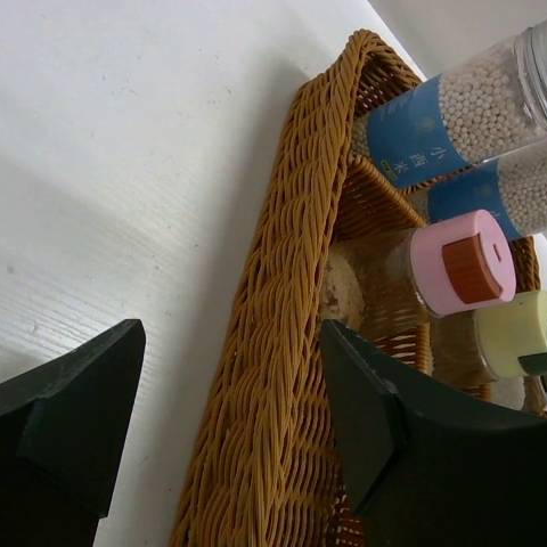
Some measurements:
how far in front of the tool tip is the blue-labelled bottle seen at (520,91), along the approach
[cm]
14 cm
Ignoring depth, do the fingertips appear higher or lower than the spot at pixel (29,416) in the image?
higher
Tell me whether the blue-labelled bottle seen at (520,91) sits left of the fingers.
no
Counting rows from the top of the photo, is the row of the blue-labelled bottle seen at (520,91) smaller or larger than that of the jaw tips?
smaller
